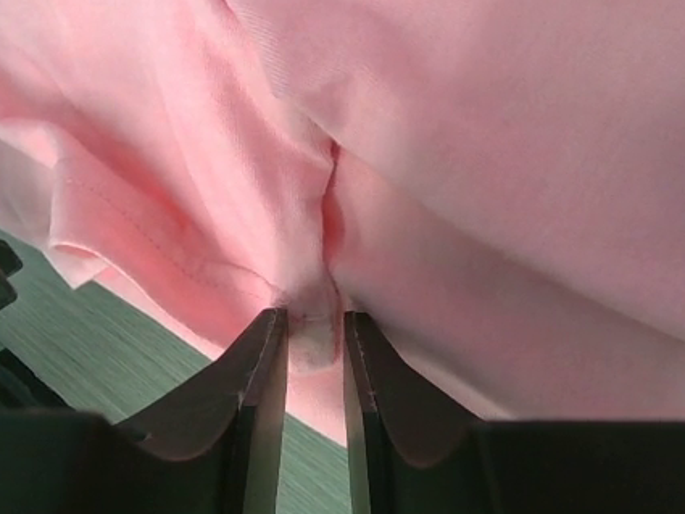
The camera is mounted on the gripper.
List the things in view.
Pink fabric, dark gripper fingers, greenish surface, dark object at left edge.
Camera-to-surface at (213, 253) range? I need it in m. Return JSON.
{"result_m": 0.17}
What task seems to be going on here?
The gripper seems to be grasping or handling a piece of fabric, maybe to fold it.
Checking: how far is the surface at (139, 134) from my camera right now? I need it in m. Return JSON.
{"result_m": 0.17}
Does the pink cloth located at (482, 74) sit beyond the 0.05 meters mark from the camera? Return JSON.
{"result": true}
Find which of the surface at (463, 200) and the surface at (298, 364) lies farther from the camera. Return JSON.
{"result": "surface at (298, 364)"}
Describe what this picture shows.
A close-up of a dark two-fingered gripper at a fold in some pink fabric, which lies on a greenish surface.
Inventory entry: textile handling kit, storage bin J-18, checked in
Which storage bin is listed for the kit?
The kit is listed in storage bin J-18.
